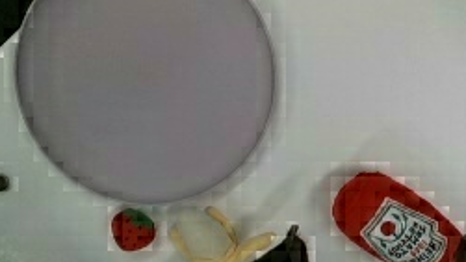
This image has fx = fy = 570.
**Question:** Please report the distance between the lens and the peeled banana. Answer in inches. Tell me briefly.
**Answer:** About 21.6 inches from the camera.

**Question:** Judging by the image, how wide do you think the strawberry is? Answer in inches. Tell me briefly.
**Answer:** 1.7 inches

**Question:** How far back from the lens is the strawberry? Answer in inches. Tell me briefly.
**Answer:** Roughly 21.7 inches.

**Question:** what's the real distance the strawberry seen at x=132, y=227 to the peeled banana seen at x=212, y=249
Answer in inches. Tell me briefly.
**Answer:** Straight line: 3.2 inches.

